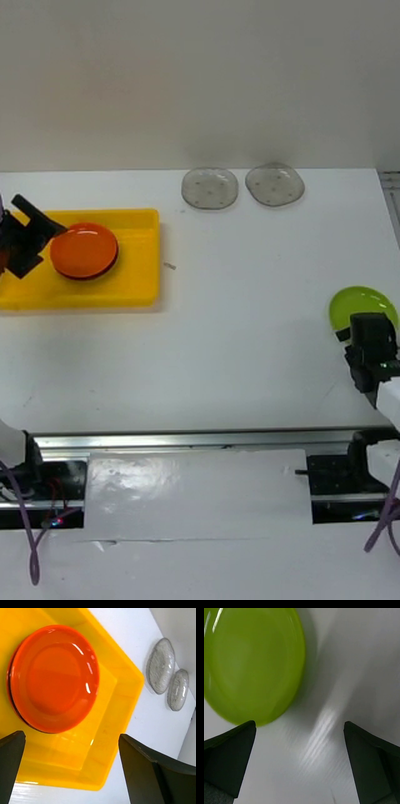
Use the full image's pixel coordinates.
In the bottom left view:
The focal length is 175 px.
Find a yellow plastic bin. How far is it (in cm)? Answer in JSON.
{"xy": [114, 697], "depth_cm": 38.5}
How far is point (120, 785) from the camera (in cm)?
50.3
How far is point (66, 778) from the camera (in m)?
0.289
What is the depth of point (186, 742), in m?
0.860
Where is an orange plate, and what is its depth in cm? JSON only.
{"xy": [53, 677], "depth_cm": 25.9}
